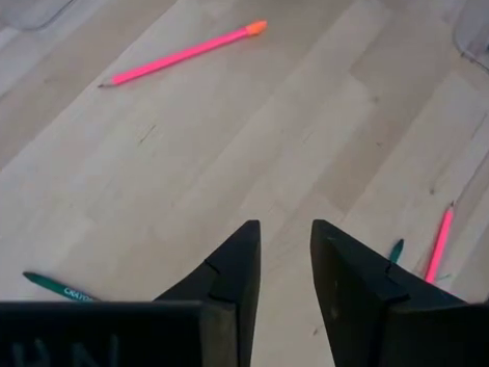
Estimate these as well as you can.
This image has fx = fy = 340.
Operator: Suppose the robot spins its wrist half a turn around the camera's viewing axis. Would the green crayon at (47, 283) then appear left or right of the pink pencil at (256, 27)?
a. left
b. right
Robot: b.
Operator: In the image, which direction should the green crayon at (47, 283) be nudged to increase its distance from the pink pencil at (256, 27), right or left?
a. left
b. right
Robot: a.
